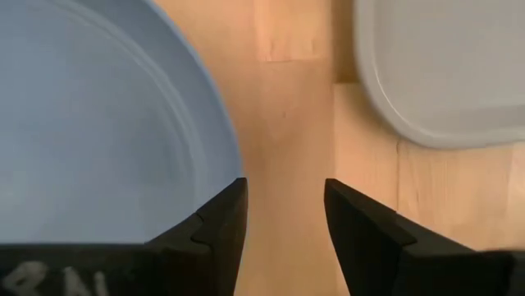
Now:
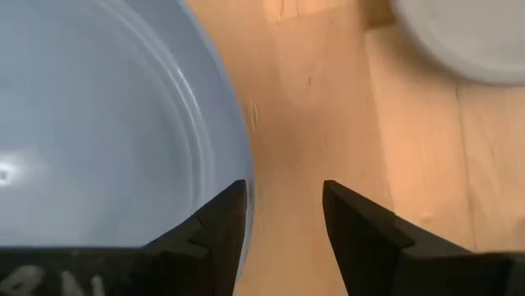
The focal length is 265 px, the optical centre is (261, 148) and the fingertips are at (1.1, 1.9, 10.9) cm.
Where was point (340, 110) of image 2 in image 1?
[306, 143]
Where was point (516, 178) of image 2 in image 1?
[432, 221]
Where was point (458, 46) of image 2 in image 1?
[401, 111]
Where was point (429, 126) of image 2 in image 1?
[373, 168]
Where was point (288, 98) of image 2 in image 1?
[265, 126]
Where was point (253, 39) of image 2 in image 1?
[244, 70]
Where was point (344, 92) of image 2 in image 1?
[310, 129]
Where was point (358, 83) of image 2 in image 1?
[322, 124]
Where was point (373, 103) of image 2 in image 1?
[332, 142]
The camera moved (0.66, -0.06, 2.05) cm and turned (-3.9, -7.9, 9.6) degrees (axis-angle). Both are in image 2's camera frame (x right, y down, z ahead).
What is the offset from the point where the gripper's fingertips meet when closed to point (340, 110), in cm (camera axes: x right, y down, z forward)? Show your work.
Match in image 1: (306, 143)
Lens distortion: small
Corrected for the turn = (306, 143) rotated by (3.9, 7.9, -9.6) degrees = (342, 114)
Disparity in y = 114 − 110 = 4 px, too small to triangulate
Depth by eye ≈ 14.0 cm
Right of the camera = (x − centre x) × depth / focal length = (340 − 261) × 14.0 / 265 = 4.2 cm
Down from the camera = (y − centre y) × depth / focal length = (110 − 148) × 14.0 / 265 = -2.0 cm
From the fingertips = (right, down, depth) − fingertips = (4.2, -2.0, 14.0) − (1.1, 1.9, 10.9) = (3.1, -3.9, 3.1) cm
Is that point where the fingertips would close? no
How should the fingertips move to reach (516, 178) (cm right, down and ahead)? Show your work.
Match in image 1: (432, 221)
Lens distortion: small
Corrected for the turn = (432, 221) rotated by (3.9, 7.9, -9.6) degrees = (496, 174)
Disparity in x = 496 − 516 = -20 px
Pixels from centre = 496 − 261 = 235 px
Depth = (focal length × move right − pixels from centre × move ahead) / disparity = (265 × 0.66 − 235 × 2.05) / (-20) = (174.9 − 481.75) / (-20) = -306.85 / (-20) = 15.3 cm
Right of the camera ≈ 14.9 cm
Down from the camera ≈ 1.7 cm
From the fingertips = (right, down, depth) − fingertips = (14.9, 1.7, 15.3) − (1.1, 1.9, 10.9) = (13.8, -0.2, 4.4) cm
Is that point where the fingertips would close? no
